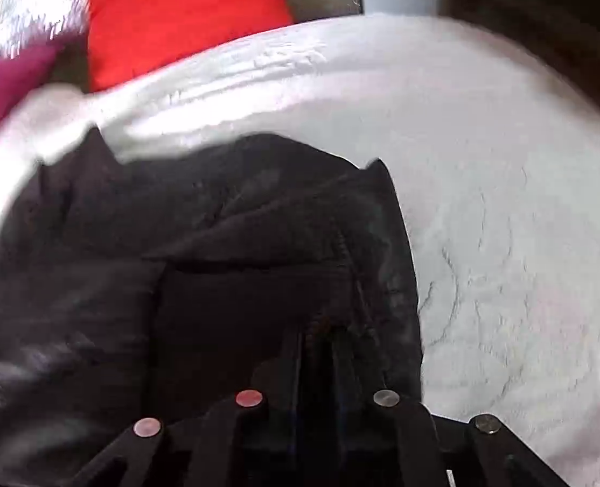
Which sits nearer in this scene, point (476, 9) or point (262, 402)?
point (262, 402)

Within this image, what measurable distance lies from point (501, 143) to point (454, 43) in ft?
0.664

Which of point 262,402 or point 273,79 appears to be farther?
point 273,79

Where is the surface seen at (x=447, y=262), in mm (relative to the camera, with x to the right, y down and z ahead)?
(81, 11, 169)

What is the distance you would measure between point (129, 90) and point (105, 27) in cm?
23.1

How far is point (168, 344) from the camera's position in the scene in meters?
0.145

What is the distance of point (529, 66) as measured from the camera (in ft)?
0.902

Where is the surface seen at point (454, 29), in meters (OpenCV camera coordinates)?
(0.212, -0.298, 0.351)

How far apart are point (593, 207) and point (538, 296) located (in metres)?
0.094

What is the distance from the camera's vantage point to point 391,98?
0.256 meters

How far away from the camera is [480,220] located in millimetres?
178

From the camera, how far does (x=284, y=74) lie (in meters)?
0.308

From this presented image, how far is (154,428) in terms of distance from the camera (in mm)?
62

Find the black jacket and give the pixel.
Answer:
(208, 245)

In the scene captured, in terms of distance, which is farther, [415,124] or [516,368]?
[415,124]

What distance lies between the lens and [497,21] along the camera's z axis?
0.530m

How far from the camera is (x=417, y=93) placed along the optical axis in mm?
257

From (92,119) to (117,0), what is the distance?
1.043ft
